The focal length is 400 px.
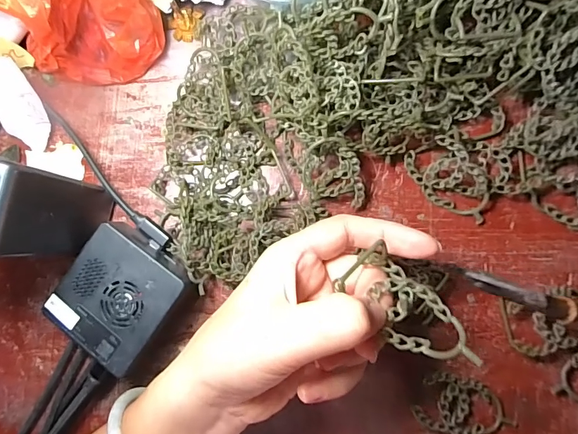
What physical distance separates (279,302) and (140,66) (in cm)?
21.8

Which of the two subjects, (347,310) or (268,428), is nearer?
(347,310)

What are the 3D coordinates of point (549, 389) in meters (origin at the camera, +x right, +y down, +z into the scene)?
(0.165, 0.112, 0.304)

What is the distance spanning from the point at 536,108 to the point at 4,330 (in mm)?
426

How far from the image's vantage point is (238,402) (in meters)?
0.20

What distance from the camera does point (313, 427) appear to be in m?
0.30

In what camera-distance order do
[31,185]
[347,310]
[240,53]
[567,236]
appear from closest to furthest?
[347,310]
[31,185]
[240,53]
[567,236]

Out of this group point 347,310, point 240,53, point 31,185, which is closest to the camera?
point 347,310

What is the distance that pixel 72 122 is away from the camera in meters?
0.30

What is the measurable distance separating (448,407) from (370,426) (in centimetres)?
5.3

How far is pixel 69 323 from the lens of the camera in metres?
0.25

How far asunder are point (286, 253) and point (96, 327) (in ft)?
0.46

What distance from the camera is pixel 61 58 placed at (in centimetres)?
29.2

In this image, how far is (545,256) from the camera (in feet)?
1.01

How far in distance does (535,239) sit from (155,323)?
26.5cm

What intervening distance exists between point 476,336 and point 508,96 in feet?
0.56

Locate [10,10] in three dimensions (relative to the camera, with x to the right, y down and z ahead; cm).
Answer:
(-14.1, -10.5, 17.3)

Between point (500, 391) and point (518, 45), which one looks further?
point (500, 391)

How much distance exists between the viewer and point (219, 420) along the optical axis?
0.686 feet

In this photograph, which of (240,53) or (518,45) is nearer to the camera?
(518,45)

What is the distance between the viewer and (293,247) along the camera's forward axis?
8.48 inches

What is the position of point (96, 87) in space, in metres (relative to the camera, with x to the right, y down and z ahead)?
(-0.163, -0.109, 0.304)

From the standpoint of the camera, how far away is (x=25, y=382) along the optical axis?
0.958ft
